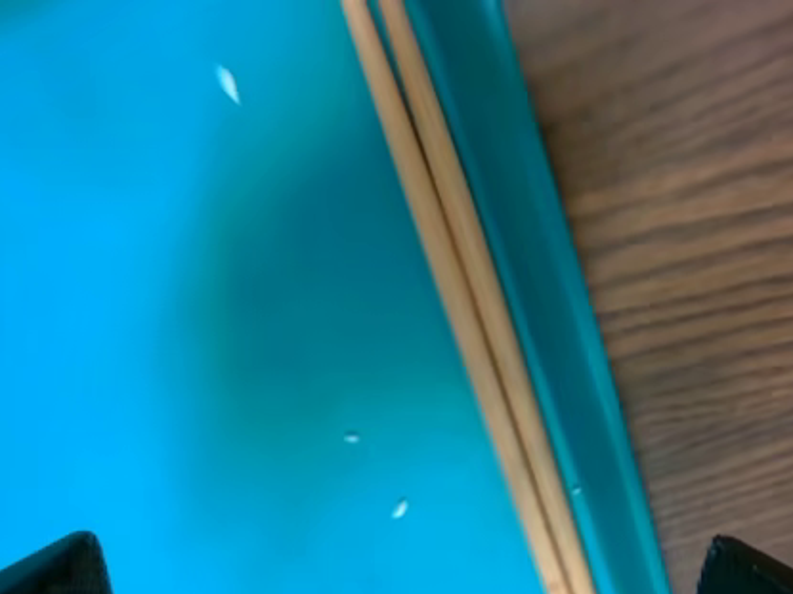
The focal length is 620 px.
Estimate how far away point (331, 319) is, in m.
0.16
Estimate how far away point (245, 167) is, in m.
0.14
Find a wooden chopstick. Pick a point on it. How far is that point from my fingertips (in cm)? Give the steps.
Where the fingertips would meet: pixel (398, 568), depth ≈ 9.5 cm
Wooden chopstick: pixel (428, 163), depth ≈ 14.0 cm
Ahead = object depth - fingertip depth = 14.0 - 9.5 = 4.5 cm
Right of the fingertips ≈ 0.7 cm
Down from the fingertips ≈ -7.5 cm
Total distance = √(ahead² + right² + down²) = √(4.5² + 0.7² + (-7.5)²) = 8.8 cm
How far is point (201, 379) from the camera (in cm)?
16.6
